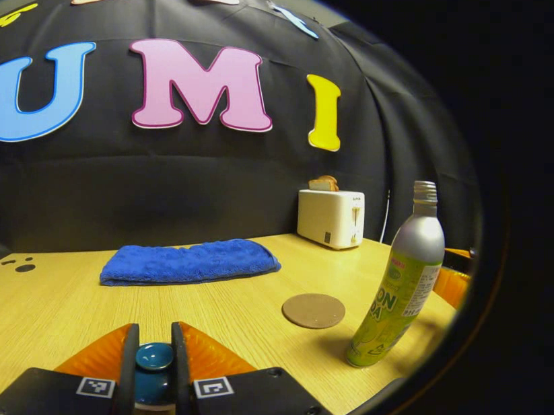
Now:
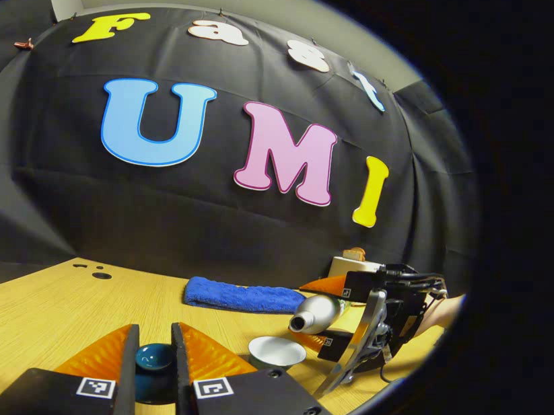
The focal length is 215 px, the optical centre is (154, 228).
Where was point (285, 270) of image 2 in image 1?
[238, 216]
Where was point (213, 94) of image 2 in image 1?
[91, 46]
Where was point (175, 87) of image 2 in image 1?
[49, 53]
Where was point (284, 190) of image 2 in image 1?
[203, 120]
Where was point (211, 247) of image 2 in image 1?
[132, 208]
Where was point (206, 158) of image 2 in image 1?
[96, 110]
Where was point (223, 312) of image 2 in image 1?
[149, 287]
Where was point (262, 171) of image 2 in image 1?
[168, 105]
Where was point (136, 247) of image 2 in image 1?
[54, 228]
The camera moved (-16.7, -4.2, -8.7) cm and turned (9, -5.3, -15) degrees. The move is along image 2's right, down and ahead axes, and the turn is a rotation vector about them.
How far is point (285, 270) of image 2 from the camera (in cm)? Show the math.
Match in image 1: (238, 216)
Lens distortion: too large to triangulate
Depth ≈ 60.7 cm
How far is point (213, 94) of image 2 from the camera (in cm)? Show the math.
Match in image 1: (91, 46)
Lens distortion: too large to triangulate
Depth ≈ 51.7 cm
